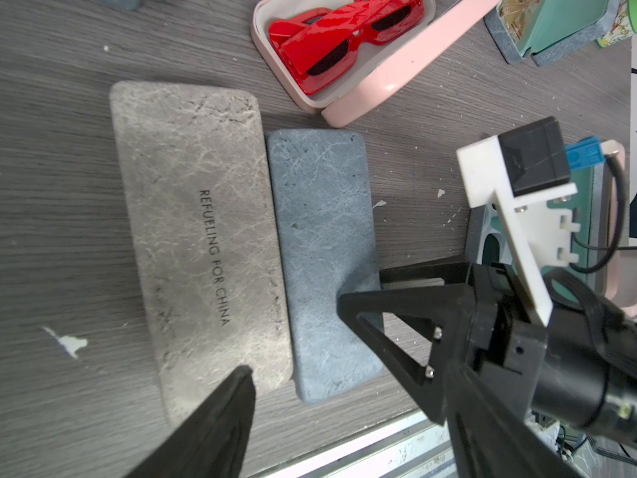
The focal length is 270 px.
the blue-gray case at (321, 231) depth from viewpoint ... 16.2 centimeters
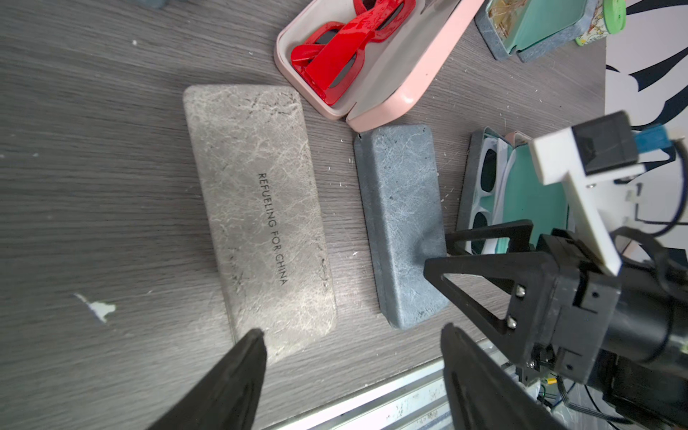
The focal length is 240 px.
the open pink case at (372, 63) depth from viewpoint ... 20.5 centimeters
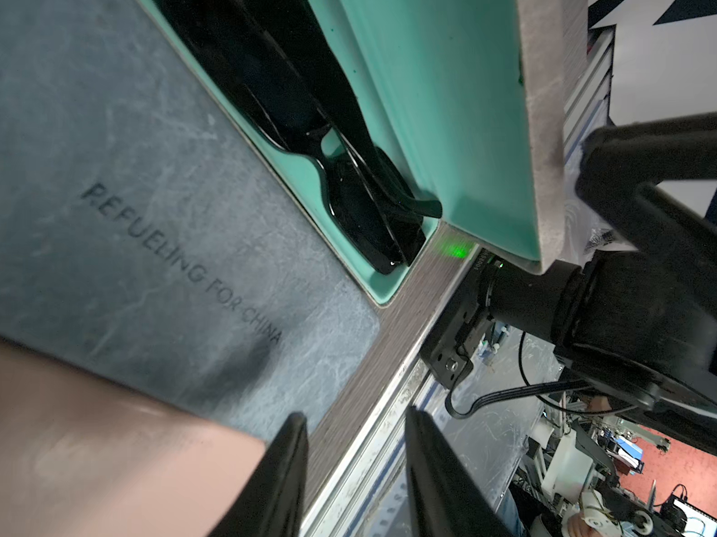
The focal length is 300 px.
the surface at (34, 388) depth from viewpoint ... 6.7 centimeters
